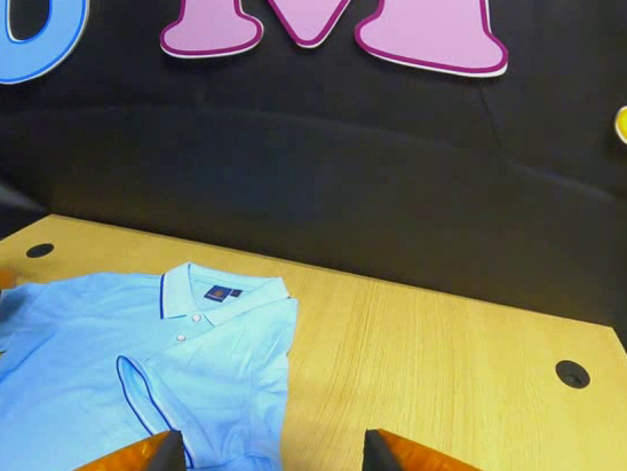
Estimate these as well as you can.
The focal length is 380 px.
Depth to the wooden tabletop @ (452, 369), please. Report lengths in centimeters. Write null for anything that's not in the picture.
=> 35.6 cm
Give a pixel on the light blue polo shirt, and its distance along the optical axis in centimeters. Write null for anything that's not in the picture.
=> (87, 392), 27.3 cm
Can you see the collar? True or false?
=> true
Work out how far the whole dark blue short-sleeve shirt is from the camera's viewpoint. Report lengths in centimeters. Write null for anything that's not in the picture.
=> null
